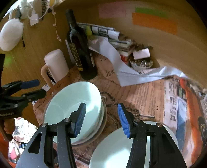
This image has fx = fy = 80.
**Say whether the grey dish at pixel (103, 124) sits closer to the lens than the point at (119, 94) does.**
Yes.

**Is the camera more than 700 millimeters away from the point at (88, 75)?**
No.

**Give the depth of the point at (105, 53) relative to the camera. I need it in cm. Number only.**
28.1

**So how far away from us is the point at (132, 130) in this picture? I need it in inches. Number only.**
2.6

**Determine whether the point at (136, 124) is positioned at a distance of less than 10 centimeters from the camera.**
Yes.

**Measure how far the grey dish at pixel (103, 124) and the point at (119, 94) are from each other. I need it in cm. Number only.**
13.1

